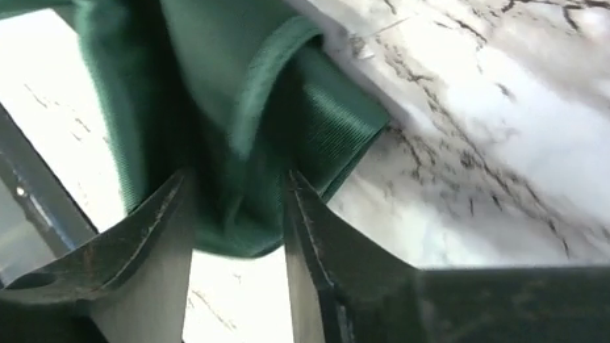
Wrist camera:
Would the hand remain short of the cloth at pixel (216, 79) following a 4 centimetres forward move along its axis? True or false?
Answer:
false
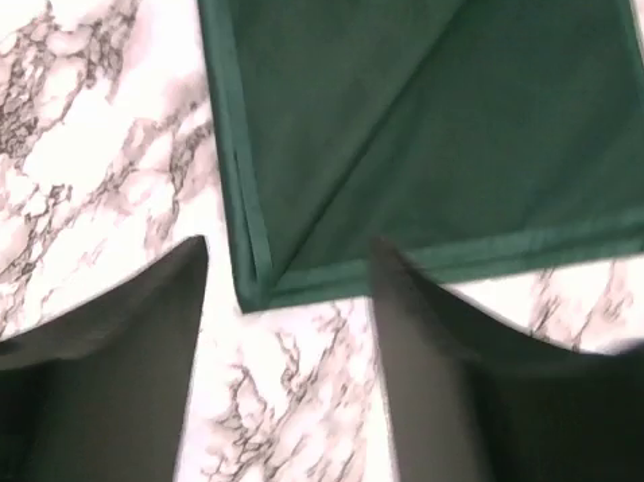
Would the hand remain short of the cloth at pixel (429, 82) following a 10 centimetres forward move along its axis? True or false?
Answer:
true
